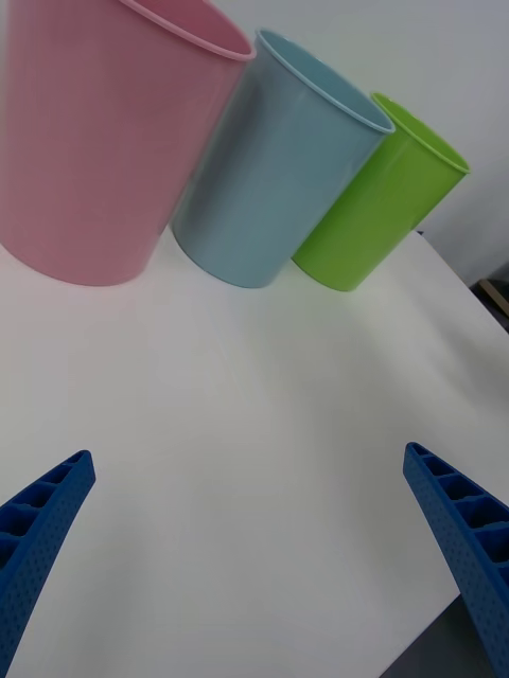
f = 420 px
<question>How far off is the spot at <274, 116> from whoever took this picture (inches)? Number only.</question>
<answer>13.8</answer>
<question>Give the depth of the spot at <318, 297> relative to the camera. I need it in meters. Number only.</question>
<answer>0.532</answer>
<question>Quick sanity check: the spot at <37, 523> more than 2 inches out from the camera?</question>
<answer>Yes.</answer>
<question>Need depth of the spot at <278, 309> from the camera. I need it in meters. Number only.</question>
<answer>0.470</answer>
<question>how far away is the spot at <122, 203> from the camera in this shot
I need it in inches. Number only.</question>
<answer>12.0</answer>
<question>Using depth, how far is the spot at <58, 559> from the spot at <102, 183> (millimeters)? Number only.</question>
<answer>238</answer>
